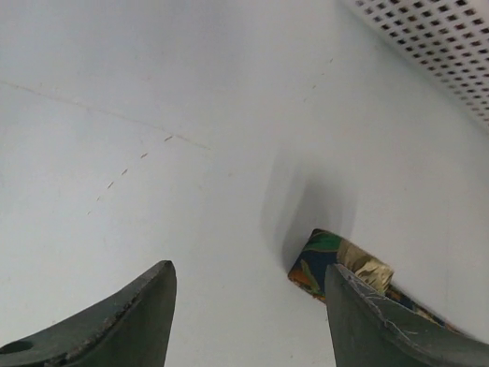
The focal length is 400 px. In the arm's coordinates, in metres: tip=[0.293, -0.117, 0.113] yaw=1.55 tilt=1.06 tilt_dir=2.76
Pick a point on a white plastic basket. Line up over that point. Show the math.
White plastic basket: pixel (455, 36)
Where the gripper would land: (154, 267)
Offset right in the picture ≈ 0.202 m
Offset up in the picture ≈ 0.167 m
Picture right, in the arm's axes = (cos(yaw), sin(yaw)) = (cos(1.55), sin(1.55)) = (0.021, 1.000)
Picture up, in the arm's axes = (-sin(yaw), cos(yaw)) = (-1.000, 0.021)
Move = offset right × picture right + offset up × picture up = 0.202 × (0.021, 1.000) + 0.167 × (-1.000, 0.021) = (-0.163, 0.206) m
Target = tip + move = (0.293, -0.117) + (-0.163, 0.206) = (0.130, 0.089) m
Distance to move = √((-0.163)² + 0.206²) = 0.263 m
Already lined up (within 0.02 m)? 0.263 ≥ 0.02, so no
